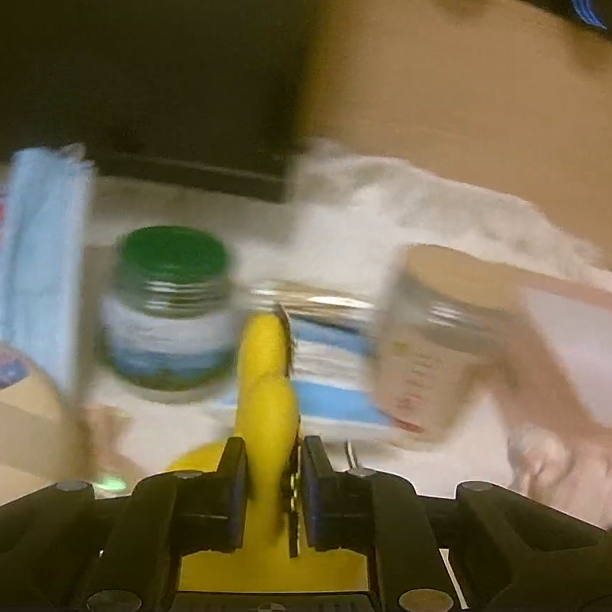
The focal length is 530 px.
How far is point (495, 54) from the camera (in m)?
0.425
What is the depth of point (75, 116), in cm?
33.9
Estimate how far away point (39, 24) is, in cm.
30.4
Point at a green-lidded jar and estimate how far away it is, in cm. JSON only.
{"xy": [167, 306], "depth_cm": 26.6}
